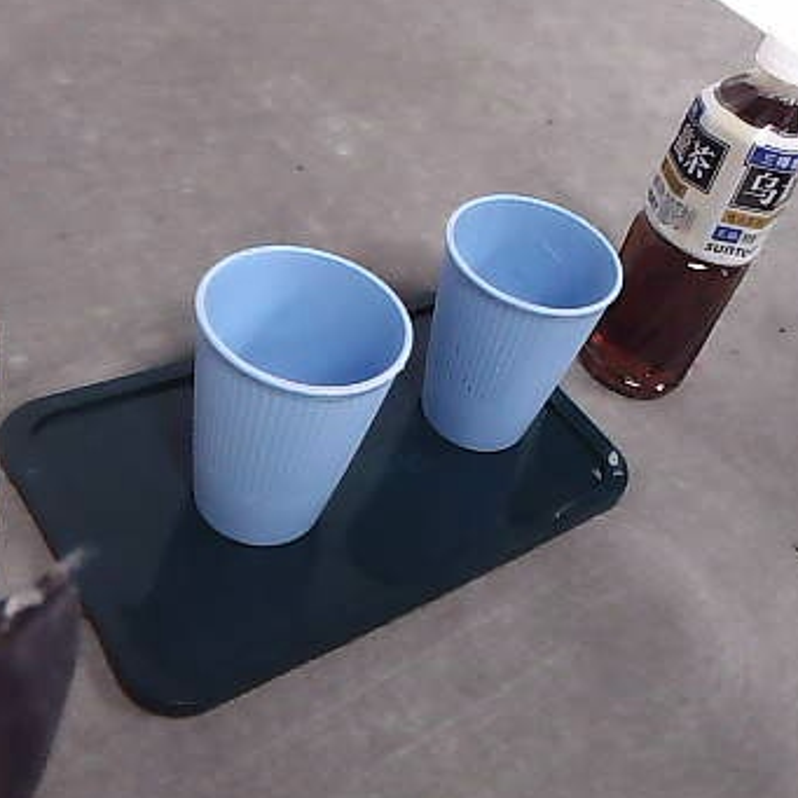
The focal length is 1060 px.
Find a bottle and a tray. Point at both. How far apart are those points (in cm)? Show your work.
Bottle: pixel (743, 148), depth ~ 49.7 cm
Tray: pixel (202, 616), depth ~ 42.0 cm
Offset across the image ~ 30.6 cm
Depth offset = 49.7 - 42.0 = 7.7 cm
Distance = sqrt(offset across the image**2 + depth offset**2) = sqrt(30.6**2 + 7.7**2) = 31.6 cm
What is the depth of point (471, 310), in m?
0.469
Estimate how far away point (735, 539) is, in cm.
54.7
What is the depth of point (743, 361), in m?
0.662
